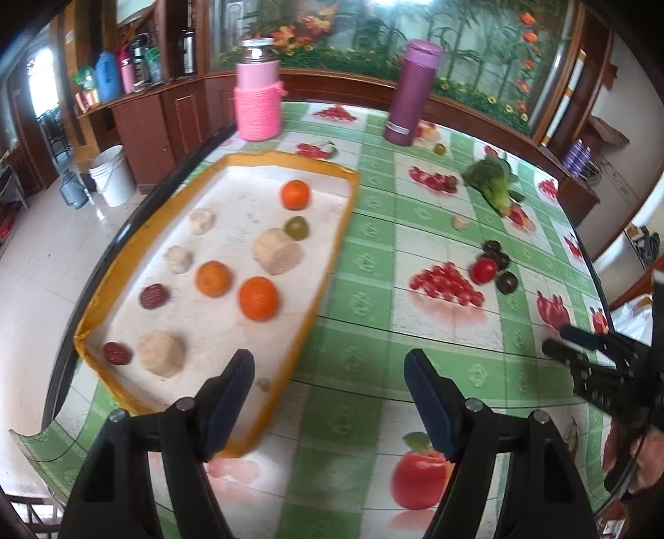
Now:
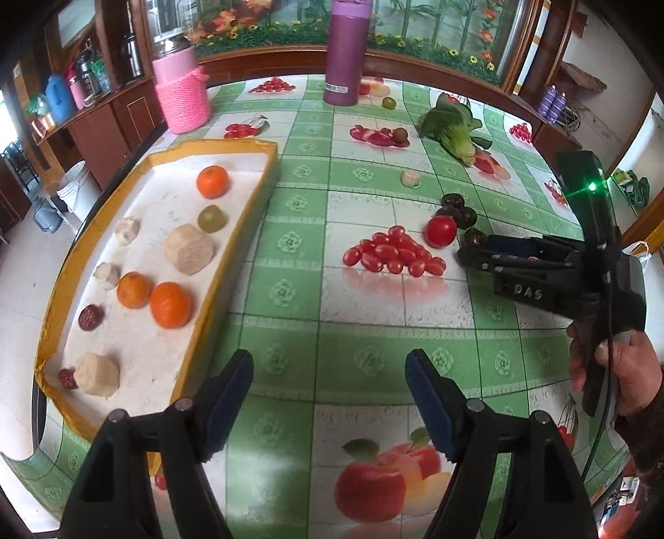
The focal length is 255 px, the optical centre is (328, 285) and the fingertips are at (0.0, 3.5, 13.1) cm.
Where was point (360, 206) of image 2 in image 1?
[421, 241]
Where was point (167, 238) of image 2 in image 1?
[259, 238]
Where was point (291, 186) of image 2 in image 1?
[363, 214]
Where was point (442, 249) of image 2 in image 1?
[482, 285]
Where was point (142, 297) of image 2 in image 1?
[223, 287]
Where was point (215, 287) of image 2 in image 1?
[317, 291]
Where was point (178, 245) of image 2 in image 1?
[274, 246]
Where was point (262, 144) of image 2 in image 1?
[347, 172]
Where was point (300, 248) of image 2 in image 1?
[374, 269]
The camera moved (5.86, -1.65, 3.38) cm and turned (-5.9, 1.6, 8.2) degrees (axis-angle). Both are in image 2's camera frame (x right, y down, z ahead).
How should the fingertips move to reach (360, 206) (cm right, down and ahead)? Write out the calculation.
Match in image 1: (421, 241)
Lens distortion: too large to triangulate
Depth ≈ 24.3 cm
Right of the camera ≈ 3.2 cm
Down from the camera ≈ -7.8 cm
From the fingertips = (right, down, depth) − fingertips = (3.2, -7.8, 24.3) − (0.0, 3.5, 13.1) = (3.2, -11.3, 11.2) cm
Between the fingers? no
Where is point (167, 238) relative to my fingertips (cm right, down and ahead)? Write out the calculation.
Match in image 1: (259, 238)
Lens distortion: too large to triangulate
Depth ≈ 17.6 cm
Right of the camera ≈ -13.1 cm
Down from the camera ≈ -3.8 cm
From the fingertips = (right, down, depth) − fingertips = (-13.1, -3.8, 17.6) − (0.0, 3.5, 13.1) = (-13.1, -7.3, 4.5) cm
Between the fingers? no
